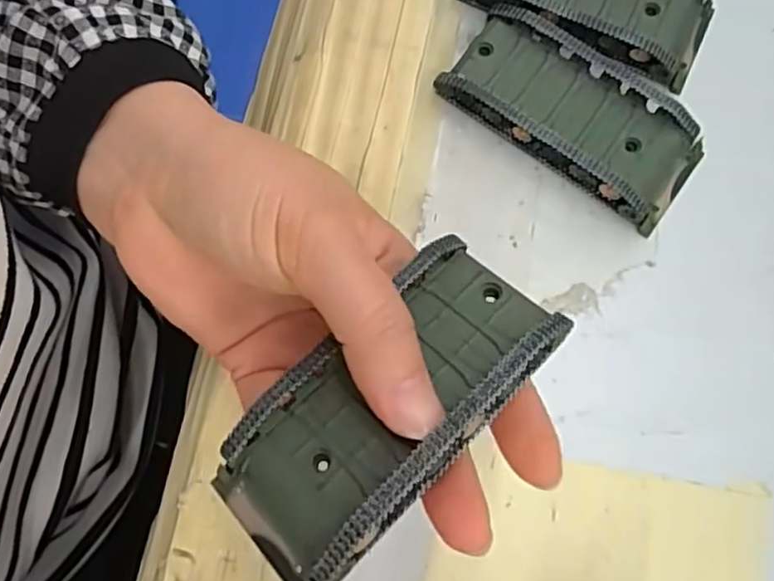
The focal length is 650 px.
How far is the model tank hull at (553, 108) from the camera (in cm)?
25.0
